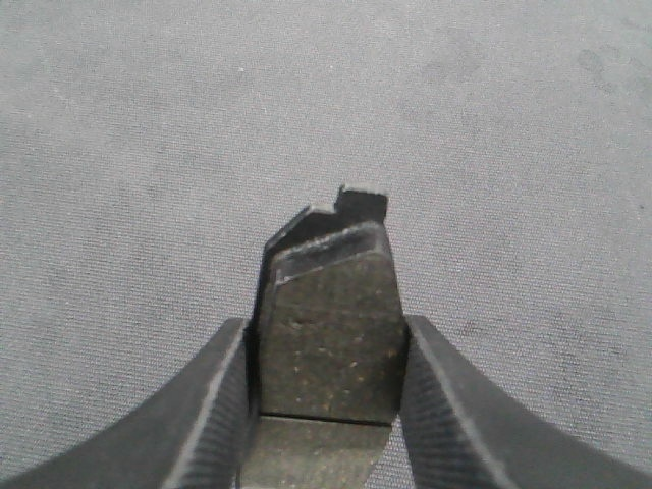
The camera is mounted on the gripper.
Question: How far is the belt seen at (331,341) located from the surface at (10,206)? Answer in a sentence.
Answer: A string stretched from the belt seen at (331,341) to the surface at (10,206) would measure 31 cm.

Question: what is distance of the belt seen at (331,341) to the camera
Answer in a sentence.
Answer: The range from the camera to the belt seen at (331,341) is 11 cm.

Question: closest to cam between the surface at (155,396) and the surface at (10,206)? Answer in a sentence.
Answer: In the depth comparison of the surface at (155,396) and the surface at (10,206), the closer one is the surface at (155,396).

Question: Range to the surface at (568,349)? Answer in a sentence.
Answer: The camera is separated from the surface at (568,349) by 29 cm.

